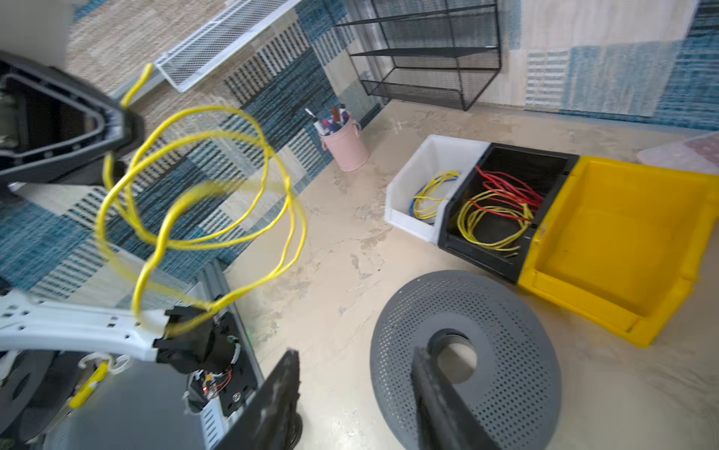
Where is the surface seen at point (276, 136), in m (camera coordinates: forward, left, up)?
(0.720, 0.224, 0.227)

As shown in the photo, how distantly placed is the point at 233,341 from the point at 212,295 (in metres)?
0.193

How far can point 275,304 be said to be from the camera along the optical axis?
542mm

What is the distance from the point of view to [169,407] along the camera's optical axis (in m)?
0.508

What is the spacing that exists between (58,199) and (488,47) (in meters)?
0.913

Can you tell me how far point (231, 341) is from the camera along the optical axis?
19.89 inches

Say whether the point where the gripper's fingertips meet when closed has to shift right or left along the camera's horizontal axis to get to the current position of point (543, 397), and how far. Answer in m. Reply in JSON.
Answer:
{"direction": "right", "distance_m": 0.176}

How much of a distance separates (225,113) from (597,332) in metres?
0.784

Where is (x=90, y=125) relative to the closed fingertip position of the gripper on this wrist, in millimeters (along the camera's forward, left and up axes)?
(75, 177, 111)

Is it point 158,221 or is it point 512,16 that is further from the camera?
point 158,221

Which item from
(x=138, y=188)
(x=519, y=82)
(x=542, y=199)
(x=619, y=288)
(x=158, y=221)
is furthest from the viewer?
(x=158, y=221)

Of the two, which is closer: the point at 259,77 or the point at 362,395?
the point at 362,395

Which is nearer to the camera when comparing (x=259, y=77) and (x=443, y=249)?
(x=443, y=249)

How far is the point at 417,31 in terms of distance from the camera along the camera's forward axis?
0.618 metres

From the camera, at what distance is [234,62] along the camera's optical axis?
0.601m

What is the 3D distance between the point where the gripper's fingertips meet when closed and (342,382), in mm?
346

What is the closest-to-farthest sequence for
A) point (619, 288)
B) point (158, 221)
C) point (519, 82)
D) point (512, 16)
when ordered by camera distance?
point (619, 288), point (512, 16), point (519, 82), point (158, 221)

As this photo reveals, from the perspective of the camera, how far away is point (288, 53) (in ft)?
2.167

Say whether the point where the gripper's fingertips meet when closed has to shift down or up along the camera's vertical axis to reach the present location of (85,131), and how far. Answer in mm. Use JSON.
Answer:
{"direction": "up", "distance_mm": 106}

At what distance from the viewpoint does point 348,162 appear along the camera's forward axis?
675mm

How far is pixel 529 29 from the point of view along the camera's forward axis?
46.5 centimetres

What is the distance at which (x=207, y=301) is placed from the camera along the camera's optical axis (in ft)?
2.126

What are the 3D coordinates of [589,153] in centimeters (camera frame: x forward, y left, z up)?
(42.2, -39.0, 10.6)

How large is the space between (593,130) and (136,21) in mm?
862

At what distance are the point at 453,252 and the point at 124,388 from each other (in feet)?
2.598

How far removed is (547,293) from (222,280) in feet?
2.276

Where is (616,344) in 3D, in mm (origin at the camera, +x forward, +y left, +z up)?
(282, -292, -128)
